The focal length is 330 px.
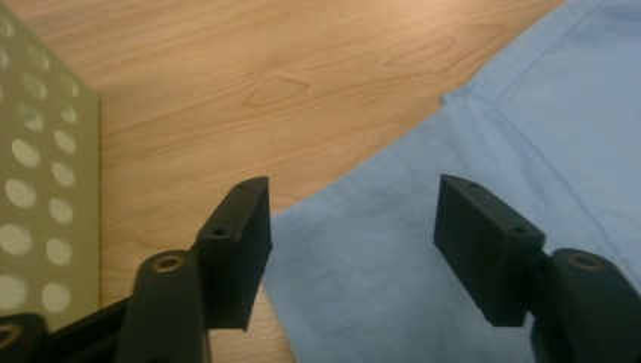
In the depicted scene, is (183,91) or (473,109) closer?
(473,109)

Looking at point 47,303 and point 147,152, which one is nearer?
point 47,303

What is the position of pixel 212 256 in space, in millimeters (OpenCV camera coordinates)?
(-22, 15, 66)

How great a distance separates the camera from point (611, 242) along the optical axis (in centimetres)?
11.2

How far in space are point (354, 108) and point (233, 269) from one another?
0.327 ft

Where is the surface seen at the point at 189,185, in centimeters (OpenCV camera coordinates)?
(-5.6, 0.2, 13.9)

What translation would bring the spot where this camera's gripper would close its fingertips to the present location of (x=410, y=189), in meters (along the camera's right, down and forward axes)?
(0.025, -0.004, 0.013)

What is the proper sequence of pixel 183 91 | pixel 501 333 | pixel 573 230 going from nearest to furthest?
pixel 501 333, pixel 573 230, pixel 183 91

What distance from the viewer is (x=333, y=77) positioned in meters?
0.155

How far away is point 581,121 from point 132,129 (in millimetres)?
197

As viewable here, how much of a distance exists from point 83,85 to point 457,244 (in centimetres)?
17.0

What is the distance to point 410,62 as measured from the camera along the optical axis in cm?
15.4

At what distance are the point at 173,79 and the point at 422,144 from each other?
0.126 m

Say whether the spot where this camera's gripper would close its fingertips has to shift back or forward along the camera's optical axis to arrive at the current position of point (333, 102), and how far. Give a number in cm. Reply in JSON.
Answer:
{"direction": "forward", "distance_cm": 3.5}

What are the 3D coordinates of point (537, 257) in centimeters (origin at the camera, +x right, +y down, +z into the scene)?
(4.3, 1.5, 6.5)

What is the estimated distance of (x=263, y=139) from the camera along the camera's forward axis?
14.4cm

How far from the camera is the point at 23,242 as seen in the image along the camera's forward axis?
94 millimetres

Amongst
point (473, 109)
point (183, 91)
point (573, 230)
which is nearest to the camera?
point (573, 230)

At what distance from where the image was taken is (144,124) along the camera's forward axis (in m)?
0.155

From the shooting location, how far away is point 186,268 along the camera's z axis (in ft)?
0.203

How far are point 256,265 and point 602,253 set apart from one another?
11.6 centimetres

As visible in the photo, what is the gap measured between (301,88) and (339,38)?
0.035 m

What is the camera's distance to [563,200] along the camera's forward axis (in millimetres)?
120

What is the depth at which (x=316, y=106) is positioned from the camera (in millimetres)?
149

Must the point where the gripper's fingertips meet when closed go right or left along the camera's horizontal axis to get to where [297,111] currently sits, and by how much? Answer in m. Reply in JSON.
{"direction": "left", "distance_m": 0.021}

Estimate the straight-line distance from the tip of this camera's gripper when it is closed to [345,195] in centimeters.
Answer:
1.5
